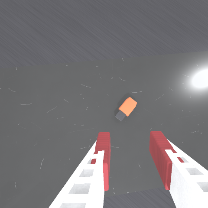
what depth is the USB stick located at [126, 108] at

20.1 centimetres from the camera.

depth of the spot at [55, 150]

That's 19.7 centimetres.

Could you estimate how far the spot at [111, 134] is from the camera?

It's 20.1 centimetres away.

Could you tell me how far apart the USB stick located at [126, 108] and the spot at [177, 81] really are?

I get 10.0 centimetres.

what is distance of the spot at [79, 151] to the camera

The camera is 19.7 centimetres from the spot at [79, 151].

